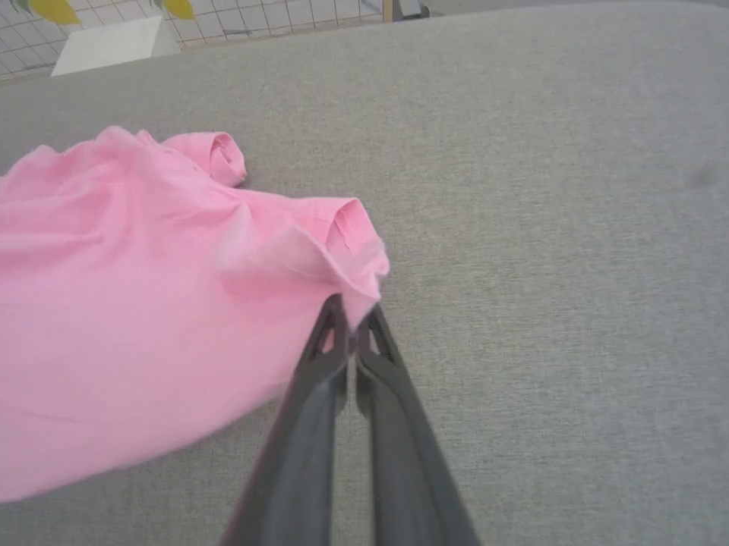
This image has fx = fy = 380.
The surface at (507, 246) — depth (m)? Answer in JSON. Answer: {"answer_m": 0.227}
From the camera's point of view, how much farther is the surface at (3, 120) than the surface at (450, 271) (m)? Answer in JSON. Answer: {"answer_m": 0.094}
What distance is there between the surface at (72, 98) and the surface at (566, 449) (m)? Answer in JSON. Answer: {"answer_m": 0.464}
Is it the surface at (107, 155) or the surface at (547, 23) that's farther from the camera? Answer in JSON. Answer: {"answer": "surface at (547, 23)"}
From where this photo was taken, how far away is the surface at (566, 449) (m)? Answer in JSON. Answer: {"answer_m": 0.186}
